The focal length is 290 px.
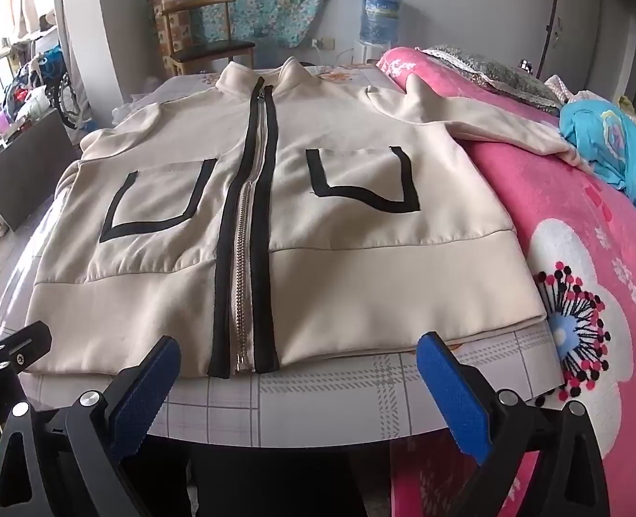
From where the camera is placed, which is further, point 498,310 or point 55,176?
point 55,176

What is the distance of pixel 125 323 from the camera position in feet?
0.623

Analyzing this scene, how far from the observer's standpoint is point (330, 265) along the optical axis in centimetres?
23.6

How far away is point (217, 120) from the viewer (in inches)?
15.14

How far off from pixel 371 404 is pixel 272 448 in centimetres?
7.2

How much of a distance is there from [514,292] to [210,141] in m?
0.385

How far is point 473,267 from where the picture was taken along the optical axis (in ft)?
0.762

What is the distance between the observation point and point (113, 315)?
0.631 ft

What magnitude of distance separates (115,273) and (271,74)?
0.477 m

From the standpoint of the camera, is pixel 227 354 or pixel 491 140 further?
pixel 491 140

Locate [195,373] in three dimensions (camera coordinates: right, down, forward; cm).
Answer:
(-8.2, 8.0, 17.5)

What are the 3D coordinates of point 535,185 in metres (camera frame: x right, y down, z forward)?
(0.289, -0.094, 0.294)

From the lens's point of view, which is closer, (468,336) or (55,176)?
(468,336)

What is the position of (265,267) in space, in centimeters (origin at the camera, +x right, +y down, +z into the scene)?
(-4.1, 0.7, 22.2)

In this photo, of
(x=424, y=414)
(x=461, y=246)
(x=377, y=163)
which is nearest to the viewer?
(x=424, y=414)

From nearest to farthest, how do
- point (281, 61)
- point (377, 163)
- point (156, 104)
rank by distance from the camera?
point (377, 163) < point (156, 104) < point (281, 61)

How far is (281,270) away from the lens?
22.4 cm

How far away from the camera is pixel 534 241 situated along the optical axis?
246 millimetres

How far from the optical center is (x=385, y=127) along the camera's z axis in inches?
14.25

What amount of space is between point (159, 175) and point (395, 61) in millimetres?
699

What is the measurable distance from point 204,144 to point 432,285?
31.7cm

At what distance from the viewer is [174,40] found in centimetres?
128.0

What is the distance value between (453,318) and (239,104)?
0.447 metres
